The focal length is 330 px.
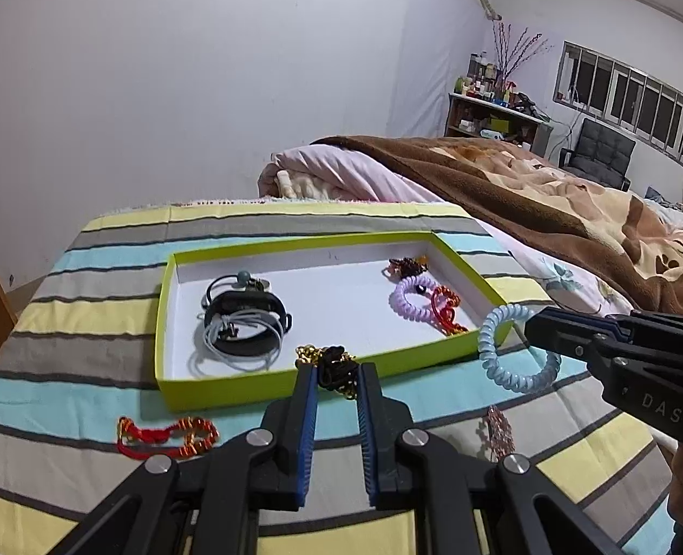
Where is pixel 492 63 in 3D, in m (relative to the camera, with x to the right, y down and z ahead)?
(1.219, -1.722, 2.068)

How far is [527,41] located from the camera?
1801mm

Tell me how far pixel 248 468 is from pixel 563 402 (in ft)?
0.889

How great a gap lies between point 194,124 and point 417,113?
1.460 meters

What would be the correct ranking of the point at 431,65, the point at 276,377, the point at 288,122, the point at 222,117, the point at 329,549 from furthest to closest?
the point at 431,65 > the point at 288,122 > the point at 222,117 > the point at 276,377 > the point at 329,549

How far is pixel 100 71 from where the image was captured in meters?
0.721

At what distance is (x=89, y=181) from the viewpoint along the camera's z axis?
893mm

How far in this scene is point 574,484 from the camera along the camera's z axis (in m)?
0.160

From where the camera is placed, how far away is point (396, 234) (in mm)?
355

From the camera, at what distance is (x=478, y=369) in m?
0.248

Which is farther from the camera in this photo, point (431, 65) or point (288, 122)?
point (431, 65)

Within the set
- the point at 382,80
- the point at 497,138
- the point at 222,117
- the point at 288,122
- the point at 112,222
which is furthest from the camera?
the point at 497,138

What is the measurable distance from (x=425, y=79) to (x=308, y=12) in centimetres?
101.9

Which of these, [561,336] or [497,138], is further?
[497,138]

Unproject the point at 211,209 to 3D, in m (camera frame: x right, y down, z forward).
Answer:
(-0.177, -0.094, 0.424)

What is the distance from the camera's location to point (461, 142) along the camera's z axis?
3.450ft

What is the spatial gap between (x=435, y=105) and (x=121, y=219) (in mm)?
2241

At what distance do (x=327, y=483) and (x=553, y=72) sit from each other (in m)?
2.846

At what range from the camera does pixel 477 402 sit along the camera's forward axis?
22.2 centimetres

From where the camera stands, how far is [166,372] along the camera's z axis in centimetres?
19.2

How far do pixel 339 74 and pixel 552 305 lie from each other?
1.510m

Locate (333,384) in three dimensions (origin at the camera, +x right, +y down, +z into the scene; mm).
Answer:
(-3, 41, 122)

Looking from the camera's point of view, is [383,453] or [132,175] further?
[132,175]
